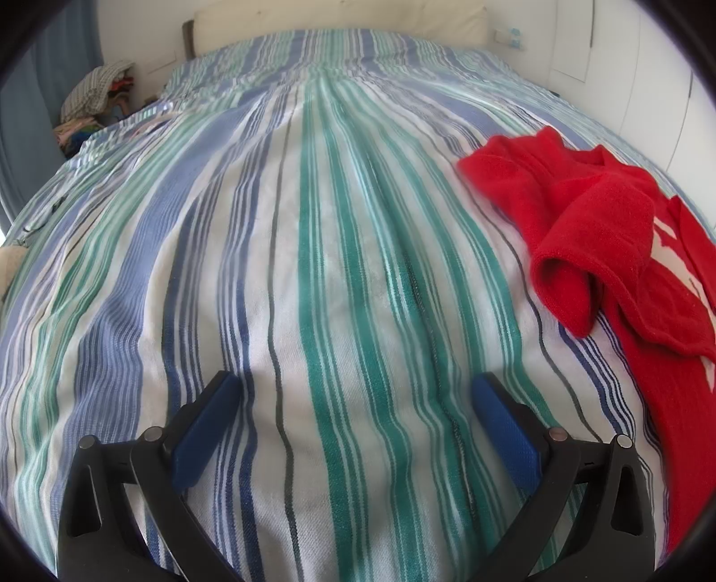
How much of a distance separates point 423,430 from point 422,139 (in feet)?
0.718

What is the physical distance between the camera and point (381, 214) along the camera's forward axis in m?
0.135

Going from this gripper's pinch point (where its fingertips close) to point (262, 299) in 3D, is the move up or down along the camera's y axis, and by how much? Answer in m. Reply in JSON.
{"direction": "up", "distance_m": 0.034}

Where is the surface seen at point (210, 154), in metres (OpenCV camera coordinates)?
(-0.132, -0.131, 0.205)

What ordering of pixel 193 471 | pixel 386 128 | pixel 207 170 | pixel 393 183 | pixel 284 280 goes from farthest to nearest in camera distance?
pixel 386 128, pixel 207 170, pixel 393 183, pixel 284 280, pixel 193 471

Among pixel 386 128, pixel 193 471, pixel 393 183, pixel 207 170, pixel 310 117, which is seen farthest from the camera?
pixel 310 117

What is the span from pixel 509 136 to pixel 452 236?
21.3 centimetres

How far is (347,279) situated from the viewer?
10.9 centimetres

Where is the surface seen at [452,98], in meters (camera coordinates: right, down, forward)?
(0.147, -0.297, 0.317)

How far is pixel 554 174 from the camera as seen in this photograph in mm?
171

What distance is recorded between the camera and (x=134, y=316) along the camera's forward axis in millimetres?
102

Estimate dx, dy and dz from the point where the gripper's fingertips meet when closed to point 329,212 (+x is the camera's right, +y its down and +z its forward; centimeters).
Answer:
(-1.3, -7.8, 0.5)

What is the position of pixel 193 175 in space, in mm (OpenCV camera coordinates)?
(-129, -98, 179)

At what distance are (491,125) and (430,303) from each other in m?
0.274

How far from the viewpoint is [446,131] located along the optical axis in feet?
0.713

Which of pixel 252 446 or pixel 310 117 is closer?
pixel 252 446

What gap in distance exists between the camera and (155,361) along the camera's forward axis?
0.088 m

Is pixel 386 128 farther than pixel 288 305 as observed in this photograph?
Yes

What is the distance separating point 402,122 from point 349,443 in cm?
27.1

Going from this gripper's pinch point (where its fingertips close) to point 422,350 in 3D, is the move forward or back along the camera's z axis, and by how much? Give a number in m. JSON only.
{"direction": "back", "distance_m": 0.040}

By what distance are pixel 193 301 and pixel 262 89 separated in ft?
1.724

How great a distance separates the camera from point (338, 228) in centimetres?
12.8

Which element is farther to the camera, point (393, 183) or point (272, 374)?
point (393, 183)

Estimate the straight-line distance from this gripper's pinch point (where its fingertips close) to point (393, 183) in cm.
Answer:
10.7

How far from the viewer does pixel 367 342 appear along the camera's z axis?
0.092m

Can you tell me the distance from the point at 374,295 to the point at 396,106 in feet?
0.949

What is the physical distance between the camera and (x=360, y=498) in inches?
2.49
